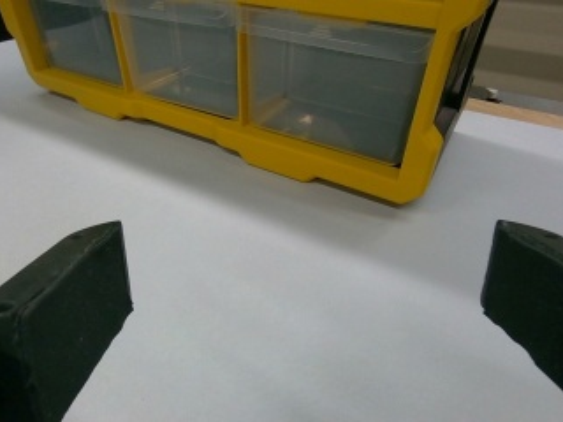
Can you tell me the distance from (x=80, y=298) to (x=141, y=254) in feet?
0.473

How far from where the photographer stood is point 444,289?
196mm

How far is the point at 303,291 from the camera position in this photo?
0.192m

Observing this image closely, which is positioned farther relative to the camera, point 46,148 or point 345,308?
point 46,148

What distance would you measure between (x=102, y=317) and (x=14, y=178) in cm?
24.3

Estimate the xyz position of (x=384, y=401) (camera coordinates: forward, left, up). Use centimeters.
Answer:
(14.9, -4.0, -7.4)

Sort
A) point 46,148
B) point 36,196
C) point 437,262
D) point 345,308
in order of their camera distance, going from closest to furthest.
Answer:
point 345,308, point 437,262, point 36,196, point 46,148

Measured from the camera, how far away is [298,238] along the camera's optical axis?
224 millimetres

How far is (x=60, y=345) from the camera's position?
2.56 inches

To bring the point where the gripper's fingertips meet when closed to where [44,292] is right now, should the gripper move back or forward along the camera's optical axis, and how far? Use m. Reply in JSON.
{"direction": "back", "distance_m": 0.051}

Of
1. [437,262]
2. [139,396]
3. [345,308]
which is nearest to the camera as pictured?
[139,396]

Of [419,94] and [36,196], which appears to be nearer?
[419,94]

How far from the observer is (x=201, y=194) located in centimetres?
25.6

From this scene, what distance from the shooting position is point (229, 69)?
0.269 metres

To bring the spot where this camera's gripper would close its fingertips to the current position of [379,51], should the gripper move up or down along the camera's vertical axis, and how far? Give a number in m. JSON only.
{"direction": "up", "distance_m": 0.089}

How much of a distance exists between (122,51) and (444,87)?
0.246 meters

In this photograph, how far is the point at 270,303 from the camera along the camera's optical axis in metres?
0.185

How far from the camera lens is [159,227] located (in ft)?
0.746

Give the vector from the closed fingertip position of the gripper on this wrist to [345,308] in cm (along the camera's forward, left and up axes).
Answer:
(7.2, -2.5, -4.0)

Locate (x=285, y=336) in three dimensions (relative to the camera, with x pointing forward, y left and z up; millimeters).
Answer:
(171, -2, -56)

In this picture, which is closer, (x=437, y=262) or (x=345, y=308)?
(x=345, y=308)

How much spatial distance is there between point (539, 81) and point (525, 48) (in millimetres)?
111

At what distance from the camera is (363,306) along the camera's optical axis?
0.185 meters

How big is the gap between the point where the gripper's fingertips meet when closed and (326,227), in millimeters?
121

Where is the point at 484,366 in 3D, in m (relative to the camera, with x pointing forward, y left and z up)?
(0.163, -0.086, -0.066)

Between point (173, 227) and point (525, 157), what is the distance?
277 millimetres

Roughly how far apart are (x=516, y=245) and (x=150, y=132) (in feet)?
0.981
